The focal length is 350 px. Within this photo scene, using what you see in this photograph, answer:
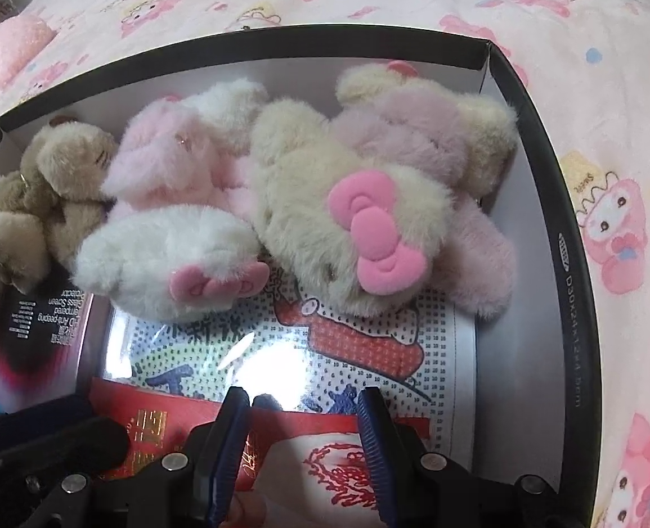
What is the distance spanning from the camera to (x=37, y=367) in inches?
5.25

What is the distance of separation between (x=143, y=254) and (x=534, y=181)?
13.3 cm

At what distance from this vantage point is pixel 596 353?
62 mm

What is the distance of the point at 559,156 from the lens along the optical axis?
18.0 centimetres

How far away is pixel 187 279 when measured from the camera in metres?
0.103

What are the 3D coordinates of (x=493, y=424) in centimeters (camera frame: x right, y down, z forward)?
(6.6, 5.9, 11.1)

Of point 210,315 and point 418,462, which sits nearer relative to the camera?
point 418,462

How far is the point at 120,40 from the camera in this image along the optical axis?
290 millimetres

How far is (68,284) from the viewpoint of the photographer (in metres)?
0.152

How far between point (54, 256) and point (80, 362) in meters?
0.061

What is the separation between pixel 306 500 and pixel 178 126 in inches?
5.85

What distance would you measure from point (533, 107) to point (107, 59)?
39.5cm

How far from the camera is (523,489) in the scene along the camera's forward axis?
0.059 metres

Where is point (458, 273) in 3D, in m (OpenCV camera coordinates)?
(0.047, 0.002, 0.115)

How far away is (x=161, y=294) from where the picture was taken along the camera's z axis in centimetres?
10.7

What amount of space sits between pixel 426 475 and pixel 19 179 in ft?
0.742

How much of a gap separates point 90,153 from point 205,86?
67mm

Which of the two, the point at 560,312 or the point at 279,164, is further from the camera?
the point at 279,164

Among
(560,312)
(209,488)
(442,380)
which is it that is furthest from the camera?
(442,380)

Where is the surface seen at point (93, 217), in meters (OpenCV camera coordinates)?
(-0.120, -0.028, 0.151)

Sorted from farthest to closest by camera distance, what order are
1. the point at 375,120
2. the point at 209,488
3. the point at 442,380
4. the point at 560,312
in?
1. the point at 442,380
2. the point at 375,120
3. the point at 560,312
4. the point at 209,488

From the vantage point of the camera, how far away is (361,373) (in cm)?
12.8

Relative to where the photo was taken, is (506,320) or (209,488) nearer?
(209,488)
